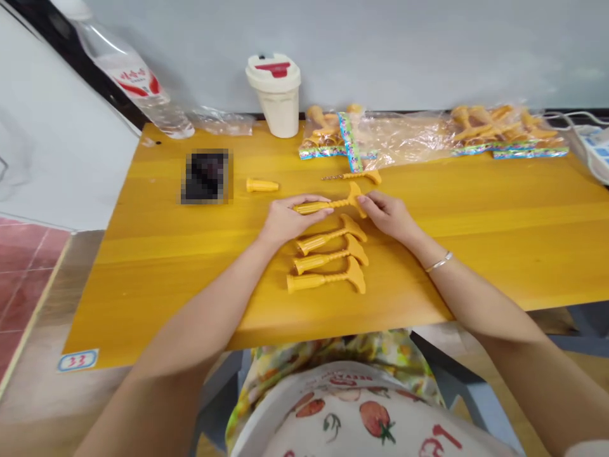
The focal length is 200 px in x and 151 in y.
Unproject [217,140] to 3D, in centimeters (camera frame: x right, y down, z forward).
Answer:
(-18.9, -25.7, 46.5)

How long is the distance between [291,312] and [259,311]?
0.048 m

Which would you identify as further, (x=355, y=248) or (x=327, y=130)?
(x=327, y=130)

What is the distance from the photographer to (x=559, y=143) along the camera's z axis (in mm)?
381

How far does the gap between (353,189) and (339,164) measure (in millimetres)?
171

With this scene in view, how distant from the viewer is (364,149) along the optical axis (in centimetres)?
40.5

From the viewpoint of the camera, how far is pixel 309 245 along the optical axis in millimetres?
317

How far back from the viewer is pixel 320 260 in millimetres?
309

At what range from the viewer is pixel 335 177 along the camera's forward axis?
397mm

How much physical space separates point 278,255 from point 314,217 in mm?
109

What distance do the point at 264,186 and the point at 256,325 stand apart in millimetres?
298

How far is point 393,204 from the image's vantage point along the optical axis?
0.276 meters

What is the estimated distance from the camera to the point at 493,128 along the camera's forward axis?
0.375m

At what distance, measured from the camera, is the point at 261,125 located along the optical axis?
468mm

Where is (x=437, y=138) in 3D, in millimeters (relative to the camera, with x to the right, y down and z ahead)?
(265, -238, 369)

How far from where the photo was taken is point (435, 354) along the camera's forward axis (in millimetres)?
459

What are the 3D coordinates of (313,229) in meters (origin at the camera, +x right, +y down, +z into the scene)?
(0.018, 0.002, 0.366)

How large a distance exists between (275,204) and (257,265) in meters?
0.116

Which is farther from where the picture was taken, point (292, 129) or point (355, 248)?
point (292, 129)

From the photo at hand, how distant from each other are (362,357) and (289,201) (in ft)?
1.444
